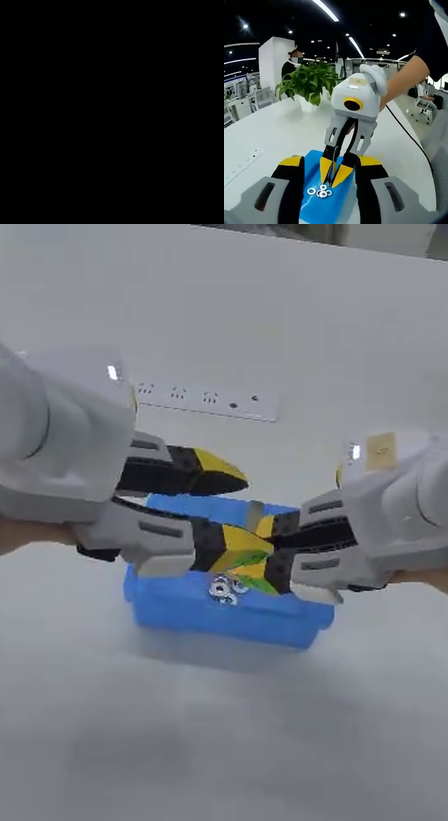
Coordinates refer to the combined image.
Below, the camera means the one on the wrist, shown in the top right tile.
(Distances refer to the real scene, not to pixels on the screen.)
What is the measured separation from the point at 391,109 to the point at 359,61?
5.30 metres

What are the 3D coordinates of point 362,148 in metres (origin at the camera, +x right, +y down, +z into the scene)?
(0.041, 0.056, 0.144)

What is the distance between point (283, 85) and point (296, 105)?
0.952 feet

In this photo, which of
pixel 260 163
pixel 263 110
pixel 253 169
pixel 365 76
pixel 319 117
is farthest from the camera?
pixel 263 110

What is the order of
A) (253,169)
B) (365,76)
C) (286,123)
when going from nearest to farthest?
(365,76) → (253,169) → (286,123)

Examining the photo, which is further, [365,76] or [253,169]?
[253,169]

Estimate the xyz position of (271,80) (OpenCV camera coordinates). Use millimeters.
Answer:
(-2020, -1015, 2537)

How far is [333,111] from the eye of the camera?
61.6 cm

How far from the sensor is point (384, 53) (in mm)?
4487

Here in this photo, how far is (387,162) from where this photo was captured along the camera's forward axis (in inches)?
9.24

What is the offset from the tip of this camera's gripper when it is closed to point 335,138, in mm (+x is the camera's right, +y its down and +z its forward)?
(4, -15, 45)

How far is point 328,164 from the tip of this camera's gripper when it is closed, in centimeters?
3.5

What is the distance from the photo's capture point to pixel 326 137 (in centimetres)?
16.5

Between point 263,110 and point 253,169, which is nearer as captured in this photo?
point 253,169

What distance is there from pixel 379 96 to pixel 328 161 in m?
0.13

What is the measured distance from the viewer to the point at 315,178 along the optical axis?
202 mm

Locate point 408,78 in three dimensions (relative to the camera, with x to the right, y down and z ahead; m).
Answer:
(0.176, -0.081, 0.181)

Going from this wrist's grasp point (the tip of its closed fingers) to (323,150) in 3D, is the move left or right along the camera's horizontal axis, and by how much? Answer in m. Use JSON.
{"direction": "left", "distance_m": 0.037}

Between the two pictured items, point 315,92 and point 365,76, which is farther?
point 315,92

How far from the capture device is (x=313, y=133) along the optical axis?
0.40 m

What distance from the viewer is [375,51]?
457.3 centimetres

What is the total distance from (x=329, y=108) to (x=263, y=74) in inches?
132.26

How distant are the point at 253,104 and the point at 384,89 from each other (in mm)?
2750

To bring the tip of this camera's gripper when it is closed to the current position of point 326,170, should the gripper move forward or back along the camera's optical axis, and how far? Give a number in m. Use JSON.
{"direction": "forward", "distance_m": 0.020}

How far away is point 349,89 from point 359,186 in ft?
0.36

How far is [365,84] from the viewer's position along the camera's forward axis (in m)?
0.12

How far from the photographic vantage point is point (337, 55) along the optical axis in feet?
5.64
